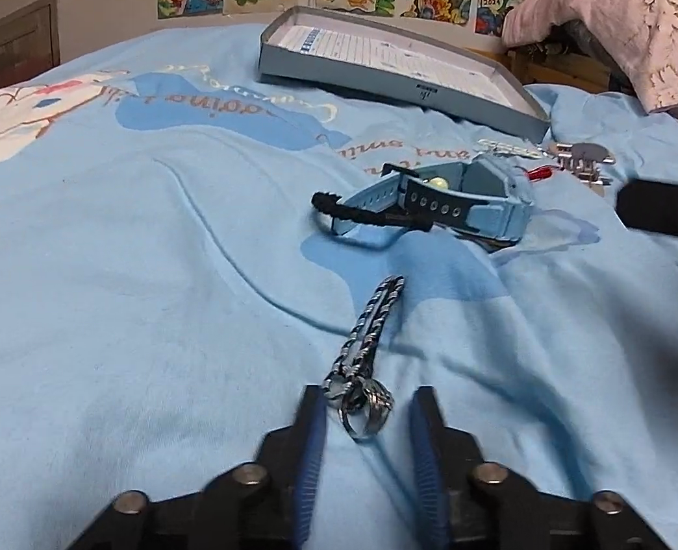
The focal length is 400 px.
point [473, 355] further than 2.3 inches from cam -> Yes
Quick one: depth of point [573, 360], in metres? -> 0.112 metres, roughly.
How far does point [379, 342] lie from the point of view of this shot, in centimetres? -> About 13.9 centimetres from the camera.
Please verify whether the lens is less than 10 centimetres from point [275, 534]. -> Yes
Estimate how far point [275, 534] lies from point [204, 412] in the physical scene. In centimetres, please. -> My estimate is 4.4 centimetres.
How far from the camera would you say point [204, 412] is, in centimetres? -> Somewhere near 9.8 centimetres.
